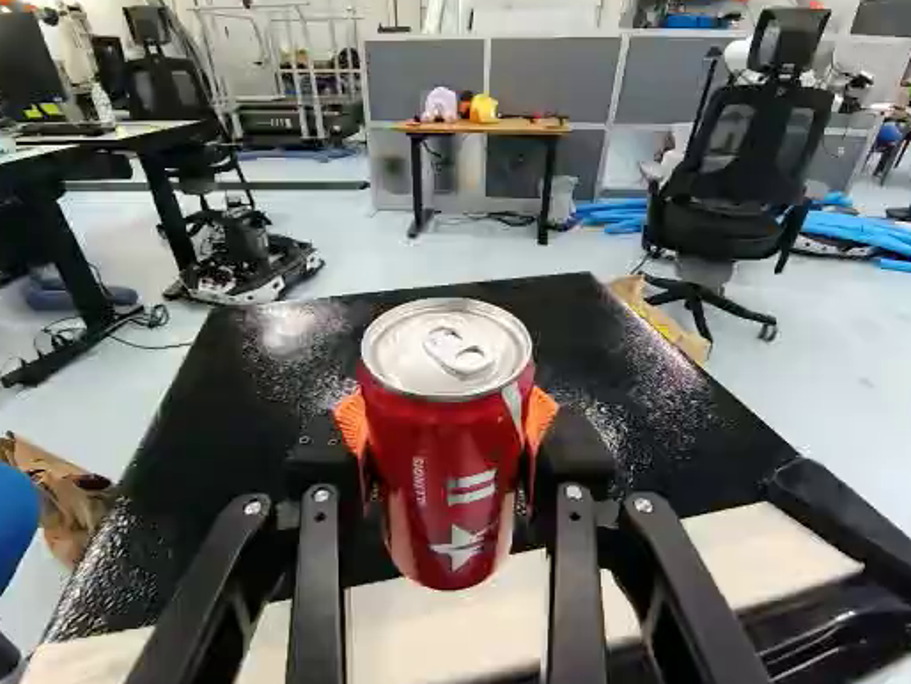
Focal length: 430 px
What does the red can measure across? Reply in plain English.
That'd be about 0.050 meters.
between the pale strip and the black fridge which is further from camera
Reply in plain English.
That's the black fridge.
